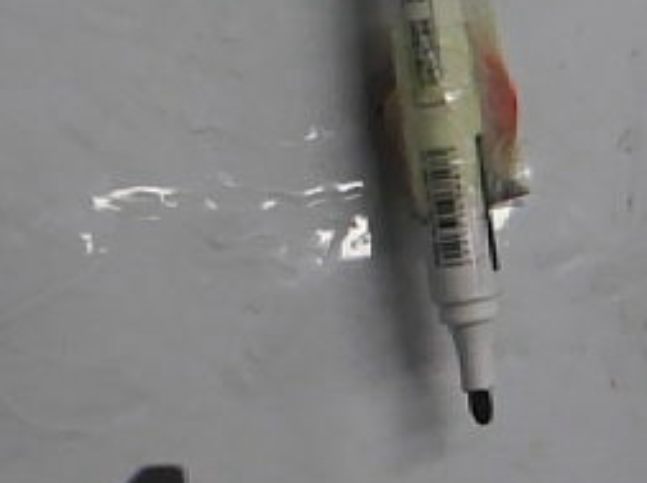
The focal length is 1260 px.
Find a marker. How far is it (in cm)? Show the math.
Position in the image: (433, 60)
Opposite edges: (398, 84), (474, 74)
Apparent span = √((474 − 398)² + (84 − 74)²) = 77 px
Real span ≈ 1.5 cm
Depth = focal length × real span ÷ apparent span = 1260 × 1.5 ÷ 77 = 24.5 cm
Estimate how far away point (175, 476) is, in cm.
11.8
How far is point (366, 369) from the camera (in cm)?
25.6
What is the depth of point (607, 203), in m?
0.273
